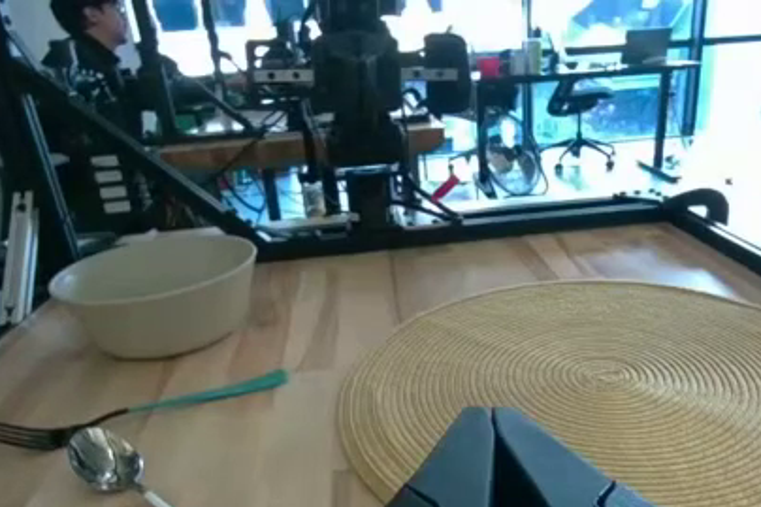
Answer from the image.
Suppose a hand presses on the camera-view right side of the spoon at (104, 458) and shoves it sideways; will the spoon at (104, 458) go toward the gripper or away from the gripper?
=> away from the gripper
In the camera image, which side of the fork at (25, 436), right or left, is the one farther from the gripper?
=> left
